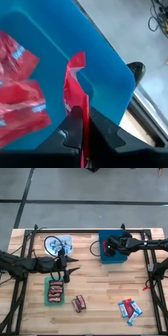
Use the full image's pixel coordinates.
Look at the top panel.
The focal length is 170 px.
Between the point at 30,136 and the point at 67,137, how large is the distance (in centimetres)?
14.7

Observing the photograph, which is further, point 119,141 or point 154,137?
point 154,137

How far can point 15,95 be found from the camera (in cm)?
18.0

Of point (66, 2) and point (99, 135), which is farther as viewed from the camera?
point (66, 2)

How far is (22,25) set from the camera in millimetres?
219

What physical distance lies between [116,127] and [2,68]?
150 millimetres

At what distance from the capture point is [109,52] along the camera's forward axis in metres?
0.212

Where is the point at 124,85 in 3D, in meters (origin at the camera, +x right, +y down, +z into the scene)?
(0.052, 0.001, 0.227)

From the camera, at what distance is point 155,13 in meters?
2.434

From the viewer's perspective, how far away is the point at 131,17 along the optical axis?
2071mm

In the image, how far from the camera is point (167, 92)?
213.8 cm

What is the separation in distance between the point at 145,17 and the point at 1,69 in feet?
7.880

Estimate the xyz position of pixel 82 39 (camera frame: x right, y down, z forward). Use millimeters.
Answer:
(-2, -55, 216)

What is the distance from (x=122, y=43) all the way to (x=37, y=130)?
1.765 meters

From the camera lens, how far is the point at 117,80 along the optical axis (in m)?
0.232

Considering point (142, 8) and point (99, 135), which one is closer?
point (99, 135)

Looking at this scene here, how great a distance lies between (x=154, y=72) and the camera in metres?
2.079
